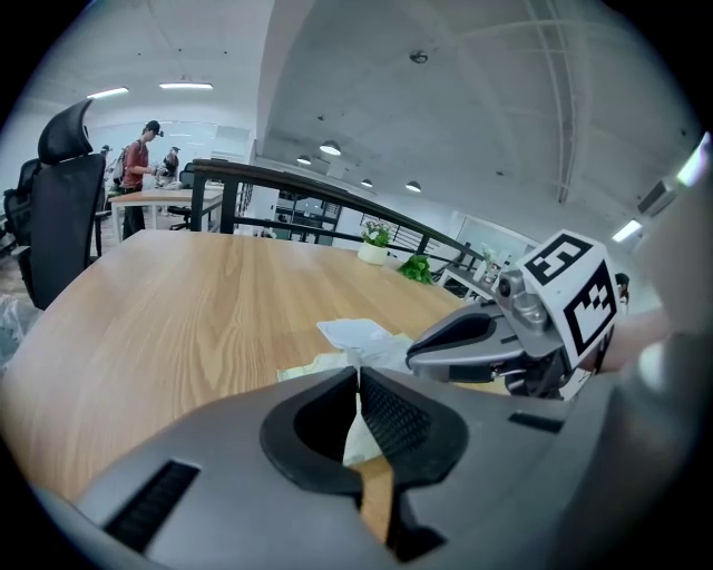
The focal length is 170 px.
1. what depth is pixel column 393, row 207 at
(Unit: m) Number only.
6.406
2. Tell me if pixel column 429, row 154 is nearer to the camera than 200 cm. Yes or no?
No
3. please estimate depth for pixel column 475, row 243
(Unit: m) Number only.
5.154
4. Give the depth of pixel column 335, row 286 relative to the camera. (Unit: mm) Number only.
424
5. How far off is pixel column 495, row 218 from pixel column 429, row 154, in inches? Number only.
128.7
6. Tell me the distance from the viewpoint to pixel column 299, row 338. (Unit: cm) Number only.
23.8
